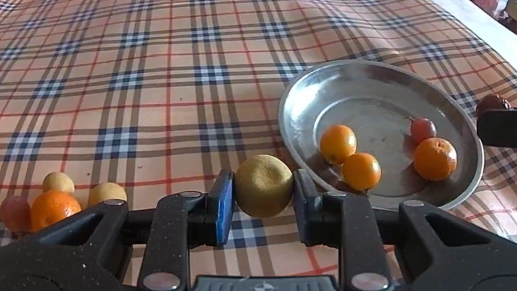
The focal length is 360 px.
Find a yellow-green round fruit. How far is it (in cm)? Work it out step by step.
Location: (262, 179)
Opposite edges: (263, 154), (263, 217)
Apparent size = 217 − 154 = 63 px
Physical size ≈ 2.6 cm
Distance = focal length × physical size ÷ apparent size = 360 × 2.6 ÷ 63 = 14.9 cm
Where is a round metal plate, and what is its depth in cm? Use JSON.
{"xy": [371, 97], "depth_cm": 39.7}
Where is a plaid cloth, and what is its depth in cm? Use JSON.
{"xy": [148, 88], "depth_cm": 37.5}
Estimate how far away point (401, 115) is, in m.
0.38
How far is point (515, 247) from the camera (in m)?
0.06
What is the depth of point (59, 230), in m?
0.07
